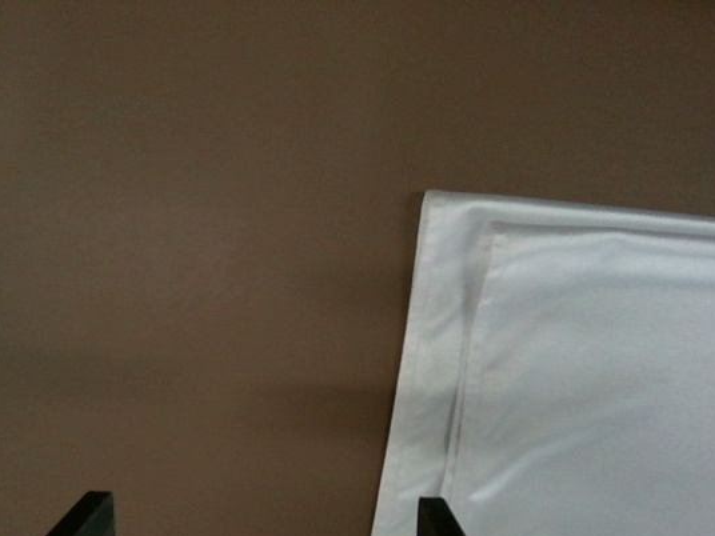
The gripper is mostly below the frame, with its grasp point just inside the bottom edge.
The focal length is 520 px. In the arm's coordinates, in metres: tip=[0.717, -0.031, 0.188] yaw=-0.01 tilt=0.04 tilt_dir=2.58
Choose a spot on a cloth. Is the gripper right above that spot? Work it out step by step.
Cloth: at (556, 412)
Where the gripper would land: (294, 401)
Gap right in the image ≈ 0.173 m
Gap up in the image ≈ -0.011 m
Image right, in the arm's axes = (cos(yaw), sin(yaw)) = (cos(-0.01), sin(-0.01)) = (1.000, -0.010)
Image up, in the arm's axes = (-sin(yaw), cos(yaw)) = (0.010, 1.000)
Move = gap right × image right + gap up × image up = 0.173 × (1.000, -0.010) + (-0.011) × (0.010, 1.000) = (0.173, -0.013) m
Target = tip + move = (0.717, -0.031) + (0.173, -0.013) = (0.890, -0.044) m
Distance to move = √(0.173² + (-0.013)²) = 0.173 m
Lined up (within 0.02 m)? 0.173 ≥ 0.02, so no
